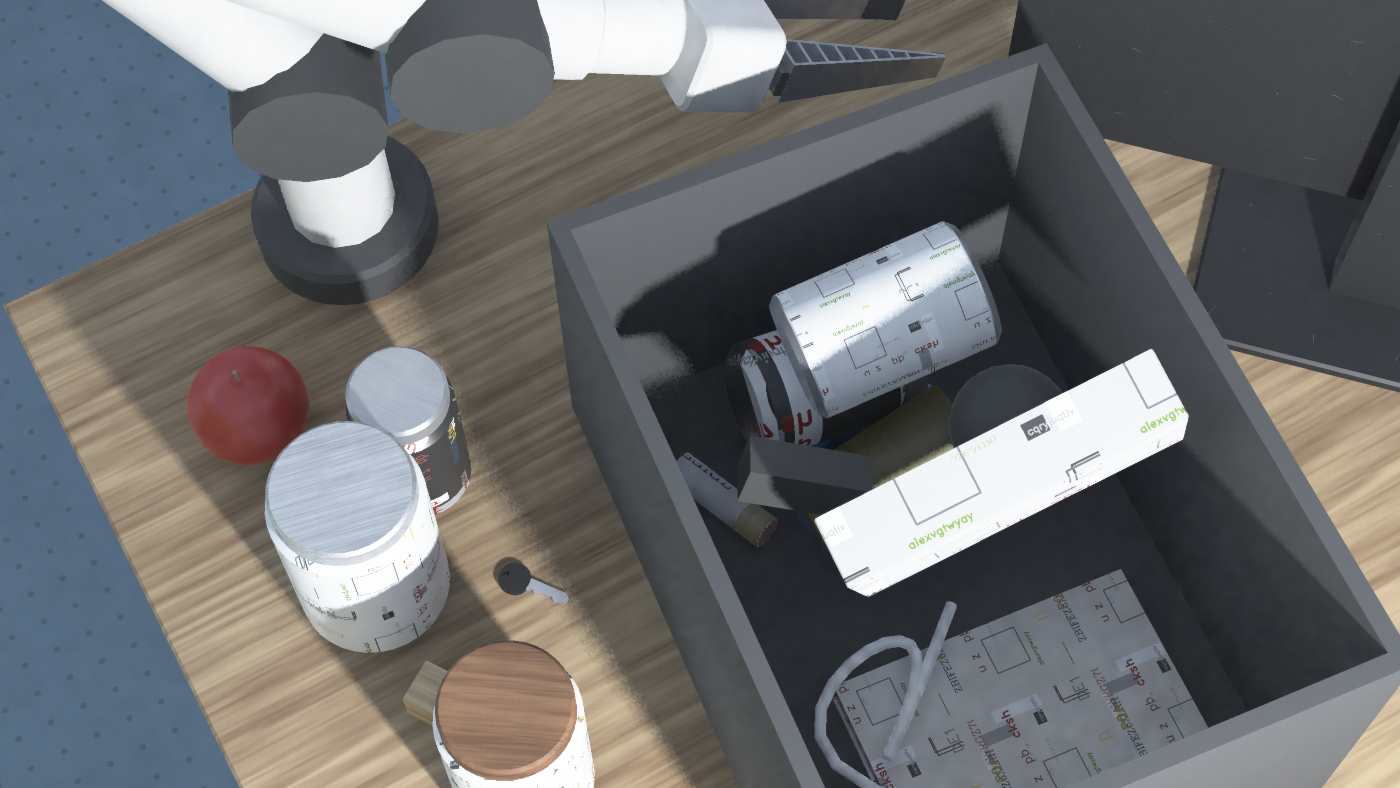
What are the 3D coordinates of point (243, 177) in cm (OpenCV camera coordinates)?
(-47.8, -22.7, 236.8)

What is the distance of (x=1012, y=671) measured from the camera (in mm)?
1304

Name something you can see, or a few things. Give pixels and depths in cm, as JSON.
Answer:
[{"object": "jar", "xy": [414, 416], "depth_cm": 128.4}, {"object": "block", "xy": [800, 476], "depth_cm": 119.1}]

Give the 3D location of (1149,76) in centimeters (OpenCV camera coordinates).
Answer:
(26.7, -18.8, 134.1)

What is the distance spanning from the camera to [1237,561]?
1.25m

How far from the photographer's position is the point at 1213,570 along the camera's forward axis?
1.28 m

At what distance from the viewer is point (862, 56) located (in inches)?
52.70

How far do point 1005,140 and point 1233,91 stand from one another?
0.454 ft

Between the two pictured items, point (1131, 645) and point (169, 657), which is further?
point (169, 657)

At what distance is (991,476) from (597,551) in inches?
12.80

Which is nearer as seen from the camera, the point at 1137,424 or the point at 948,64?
the point at 1137,424

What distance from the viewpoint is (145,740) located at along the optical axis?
6.845 feet

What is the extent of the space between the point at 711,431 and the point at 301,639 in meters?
0.28

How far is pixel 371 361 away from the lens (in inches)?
51.22

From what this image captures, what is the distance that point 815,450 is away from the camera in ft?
3.95

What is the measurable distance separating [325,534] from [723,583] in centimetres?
23.7

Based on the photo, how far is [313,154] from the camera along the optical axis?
130.9 cm

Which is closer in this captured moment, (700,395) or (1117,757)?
(1117,757)
